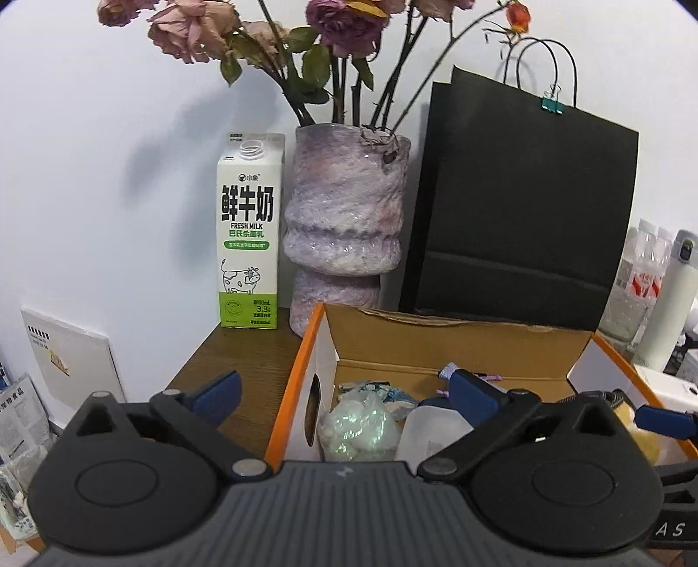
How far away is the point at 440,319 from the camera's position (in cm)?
31.9

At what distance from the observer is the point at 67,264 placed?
515 millimetres

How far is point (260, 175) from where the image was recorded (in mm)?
327

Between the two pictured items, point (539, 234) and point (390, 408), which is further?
point (539, 234)

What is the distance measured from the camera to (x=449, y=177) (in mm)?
300

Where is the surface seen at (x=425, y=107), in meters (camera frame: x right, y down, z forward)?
(0.104, -0.242, 0.368)

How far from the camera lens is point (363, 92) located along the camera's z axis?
1.205ft

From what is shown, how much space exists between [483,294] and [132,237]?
552mm

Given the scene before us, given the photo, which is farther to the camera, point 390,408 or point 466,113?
point 466,113

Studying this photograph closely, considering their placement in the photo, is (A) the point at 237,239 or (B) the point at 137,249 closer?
(A) the point at 237,239

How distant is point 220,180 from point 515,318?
369mm

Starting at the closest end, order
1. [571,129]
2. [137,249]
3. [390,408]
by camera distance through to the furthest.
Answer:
[390,408]
[571,129]
[137,249]

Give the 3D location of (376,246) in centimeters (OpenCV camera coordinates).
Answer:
(3.1, -4.6, 32.7)

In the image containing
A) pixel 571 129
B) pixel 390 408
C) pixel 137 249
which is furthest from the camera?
pixel 137 249

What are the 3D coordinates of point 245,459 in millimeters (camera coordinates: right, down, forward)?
(-22, 36, 62)

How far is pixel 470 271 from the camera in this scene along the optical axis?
1.086ft

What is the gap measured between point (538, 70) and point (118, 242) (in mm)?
745

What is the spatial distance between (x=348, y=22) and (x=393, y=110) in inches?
8.18

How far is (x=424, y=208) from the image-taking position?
0.332 metres

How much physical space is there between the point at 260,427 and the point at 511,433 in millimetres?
228

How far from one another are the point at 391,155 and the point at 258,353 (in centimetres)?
25.1

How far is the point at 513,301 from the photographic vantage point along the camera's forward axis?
33.8cm

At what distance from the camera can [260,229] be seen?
0.350m
